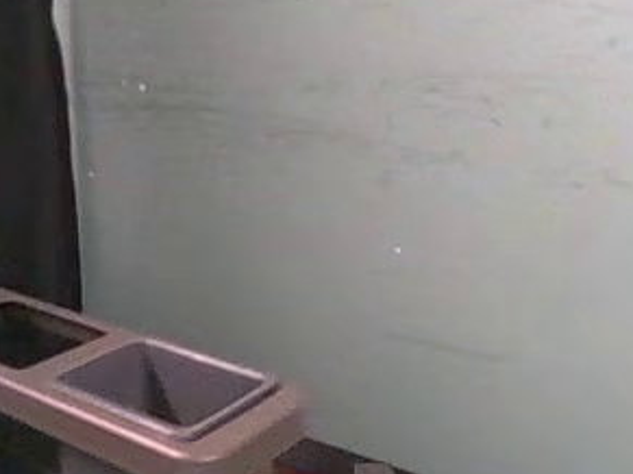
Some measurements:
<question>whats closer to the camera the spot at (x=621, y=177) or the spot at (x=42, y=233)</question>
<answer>The spot at (x=621, y=177).</answer>
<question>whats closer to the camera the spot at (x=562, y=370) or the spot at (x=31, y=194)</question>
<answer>The spot at (x=562, y=370).</answer>
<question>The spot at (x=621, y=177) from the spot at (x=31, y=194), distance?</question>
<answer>25.4 inches.</answer>
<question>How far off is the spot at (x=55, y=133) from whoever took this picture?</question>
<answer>38.8 inches.</answer>
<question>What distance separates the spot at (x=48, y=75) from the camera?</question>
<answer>38.2 inches.</answer>
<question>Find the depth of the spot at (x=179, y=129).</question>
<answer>37.3 inches.</answer>
